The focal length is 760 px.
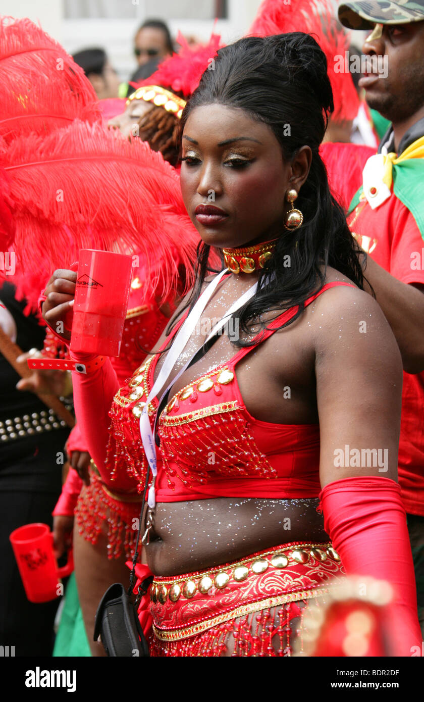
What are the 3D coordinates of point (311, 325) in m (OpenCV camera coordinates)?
(0.18, -0.05, 1.40)

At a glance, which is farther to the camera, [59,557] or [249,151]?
[59,557]

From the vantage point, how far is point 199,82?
66.5 inches

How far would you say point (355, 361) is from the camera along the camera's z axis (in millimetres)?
1314

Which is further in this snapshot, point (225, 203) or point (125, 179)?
point (125, 179)

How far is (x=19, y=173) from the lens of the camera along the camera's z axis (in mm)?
1997

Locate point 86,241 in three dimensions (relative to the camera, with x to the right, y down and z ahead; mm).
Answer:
(-334, -293, 2025)

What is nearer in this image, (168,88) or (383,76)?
(383,76)

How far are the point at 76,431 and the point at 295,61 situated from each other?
163 cm

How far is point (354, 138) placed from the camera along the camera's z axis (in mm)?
4770

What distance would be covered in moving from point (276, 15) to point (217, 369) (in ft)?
4.90

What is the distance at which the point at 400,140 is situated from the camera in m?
2.32

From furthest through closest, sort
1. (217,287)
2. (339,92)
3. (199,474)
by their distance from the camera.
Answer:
(339,92) → (217,287) → (199,474)

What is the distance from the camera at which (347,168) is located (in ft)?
8.87

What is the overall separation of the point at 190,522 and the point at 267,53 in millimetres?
971

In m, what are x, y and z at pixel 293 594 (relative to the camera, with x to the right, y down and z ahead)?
(0.15, 0.46, 1.43)

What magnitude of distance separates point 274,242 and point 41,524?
1.76 m

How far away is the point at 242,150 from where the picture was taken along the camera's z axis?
4.74 ft

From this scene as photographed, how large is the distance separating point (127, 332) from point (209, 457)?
1.11m

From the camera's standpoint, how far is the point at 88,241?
6.66 feet

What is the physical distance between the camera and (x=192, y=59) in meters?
2.80

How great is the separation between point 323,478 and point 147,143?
1271mm

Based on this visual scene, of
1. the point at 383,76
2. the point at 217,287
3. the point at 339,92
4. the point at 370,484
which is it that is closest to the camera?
the point at 370,484
